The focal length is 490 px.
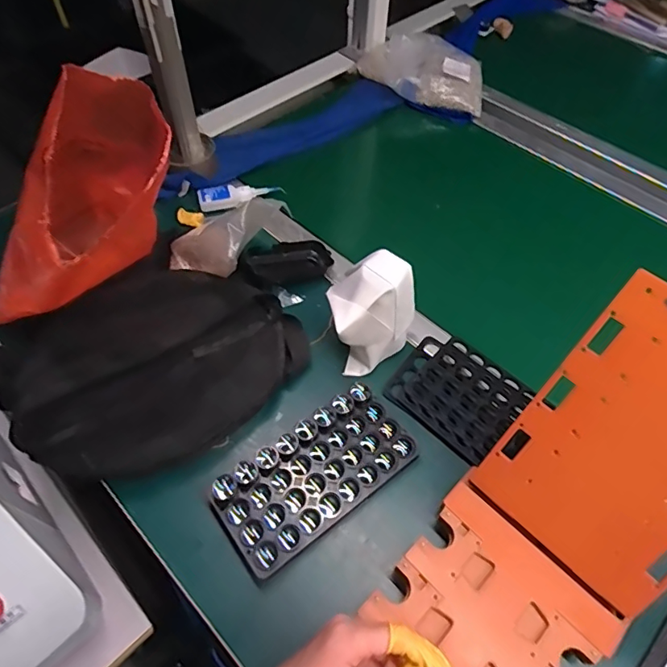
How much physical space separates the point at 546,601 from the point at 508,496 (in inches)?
3.40

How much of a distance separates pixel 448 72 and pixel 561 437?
2.371 feet

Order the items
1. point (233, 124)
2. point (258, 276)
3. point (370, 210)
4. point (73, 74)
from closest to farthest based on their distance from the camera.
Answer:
point (73, 74)
point (258, 276)
point (233, 124)
point (370, 210)

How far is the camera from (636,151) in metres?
1.123

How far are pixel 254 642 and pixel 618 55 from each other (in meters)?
1.291

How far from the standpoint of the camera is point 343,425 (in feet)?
1.693

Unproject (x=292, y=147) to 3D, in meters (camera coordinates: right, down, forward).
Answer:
(-0.071, -0.321, 0.836)

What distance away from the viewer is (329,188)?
998 millimetres

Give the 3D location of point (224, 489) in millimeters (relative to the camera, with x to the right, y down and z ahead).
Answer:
(-101, 145, 463)

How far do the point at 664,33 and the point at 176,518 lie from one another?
1340mm

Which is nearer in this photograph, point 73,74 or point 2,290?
point 73,74

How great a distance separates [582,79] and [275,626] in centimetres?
123.7

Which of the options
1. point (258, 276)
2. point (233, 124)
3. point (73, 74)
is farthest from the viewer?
point (233, 124)

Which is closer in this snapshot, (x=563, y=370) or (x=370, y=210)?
(x=563, y=370)

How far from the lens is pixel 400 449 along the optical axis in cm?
50.4

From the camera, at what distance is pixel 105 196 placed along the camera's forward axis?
65.1 centimetres

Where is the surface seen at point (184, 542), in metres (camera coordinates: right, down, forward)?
(-0.140, 0.195, 0.467)

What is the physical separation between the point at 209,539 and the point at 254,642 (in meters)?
0.095

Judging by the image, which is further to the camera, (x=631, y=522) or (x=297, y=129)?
(x=297, y=129)

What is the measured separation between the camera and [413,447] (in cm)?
49.8

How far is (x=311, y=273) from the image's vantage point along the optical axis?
65.3cm

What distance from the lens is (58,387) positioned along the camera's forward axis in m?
0.516

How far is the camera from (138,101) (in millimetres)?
514
